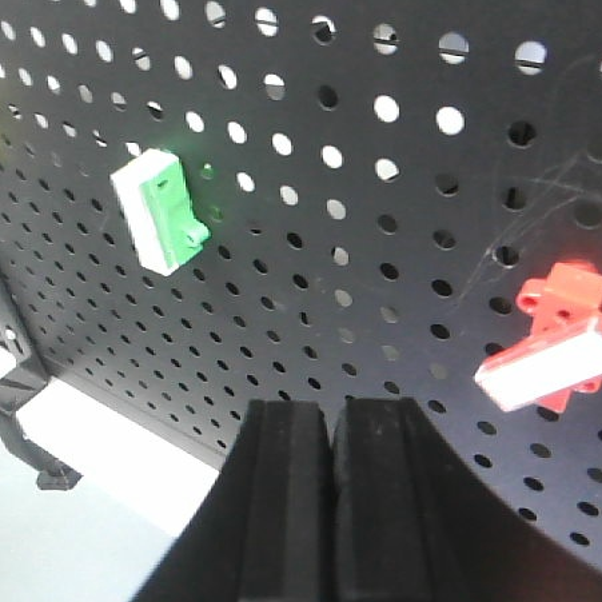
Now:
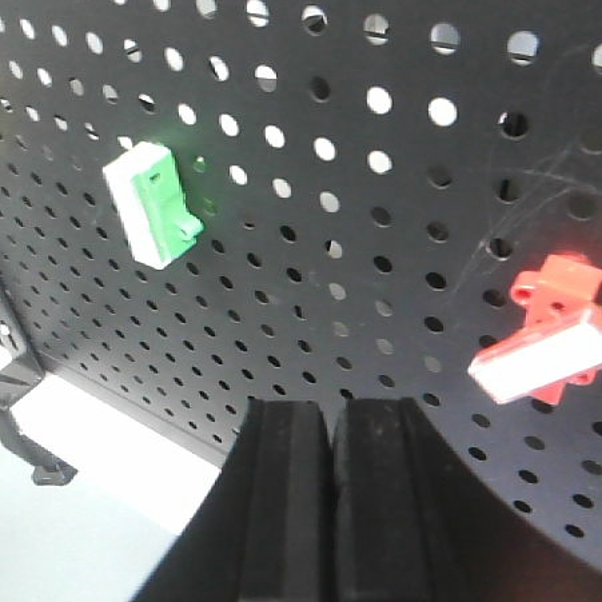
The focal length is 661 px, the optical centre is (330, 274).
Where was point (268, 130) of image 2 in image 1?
[276, 137]
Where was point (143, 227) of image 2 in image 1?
[151, 233]
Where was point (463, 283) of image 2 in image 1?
[469, 291]
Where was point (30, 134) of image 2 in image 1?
[38, 140]
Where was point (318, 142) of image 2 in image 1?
[325, 149]
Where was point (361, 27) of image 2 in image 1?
[369, 37]
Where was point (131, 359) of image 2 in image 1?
[136, 365]
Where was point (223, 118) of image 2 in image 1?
[231, 125]
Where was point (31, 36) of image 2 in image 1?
[41, 44]
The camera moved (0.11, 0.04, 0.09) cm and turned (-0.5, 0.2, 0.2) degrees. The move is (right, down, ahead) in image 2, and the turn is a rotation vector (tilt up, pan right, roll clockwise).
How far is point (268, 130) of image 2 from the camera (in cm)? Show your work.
Match in image 1: (276, 137)
Lens distortion: small
Corrected for the turn = (276, 137) rotated by (0.5, -0.2, -0.2) degrees = (273, 131)
Disparity in x = 273 − 268 = 5 px, too small to triangulate
Estimated depth ≈ 18.7 cm
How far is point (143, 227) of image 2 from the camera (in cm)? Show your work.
Match in image 1: (151, 233)
Lens distortion: small
Corrected for the turn = (151, 233) rotated by (0.5, -0.2, -0.2) degrees = (148, 228)
Disparity in x = 148 − 143 = 5 px, too small to triangulate
Estimated depth ≈ 20.7 cm
